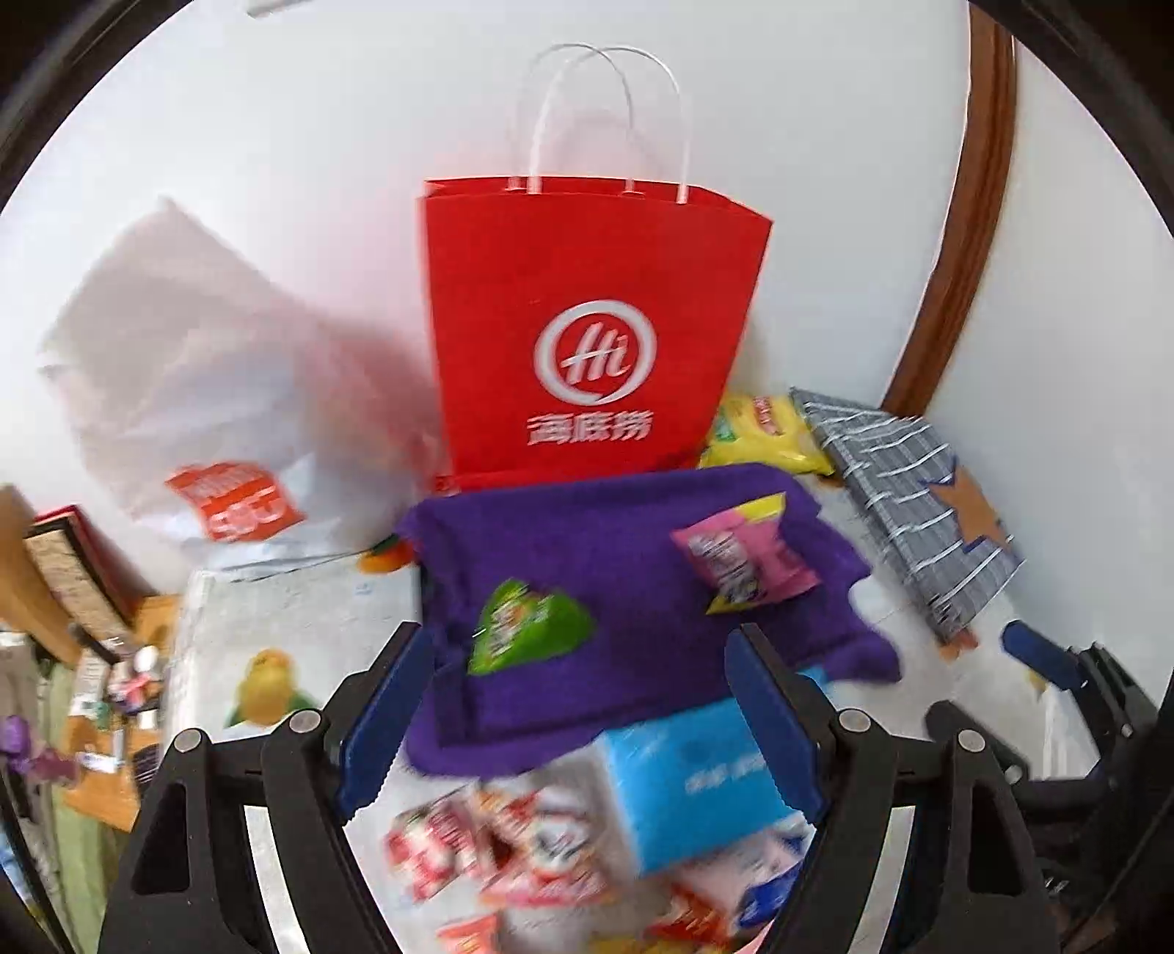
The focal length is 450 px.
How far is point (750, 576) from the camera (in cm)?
32.0
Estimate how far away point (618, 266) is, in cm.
25.5
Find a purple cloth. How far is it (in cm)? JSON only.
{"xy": [593, 541], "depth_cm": 38.2}
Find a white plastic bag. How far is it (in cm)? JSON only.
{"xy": [238, 422], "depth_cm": 20.3}
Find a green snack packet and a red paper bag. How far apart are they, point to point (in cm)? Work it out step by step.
Green snack packet: pixel (523, 624), depth ≈ 27.8 cm
Red paper bag: pixel (588, 306), depth ≈ 27.5 cm
Gap across the image ≈ 21.0 cm
Depth gap = 27.8 − 27.5 = 0.3 cm
Total distance = √(gap across the image² + depth gap²) = √(21.0² + 0.3²) = 21.0 cm
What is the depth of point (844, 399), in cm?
56.0
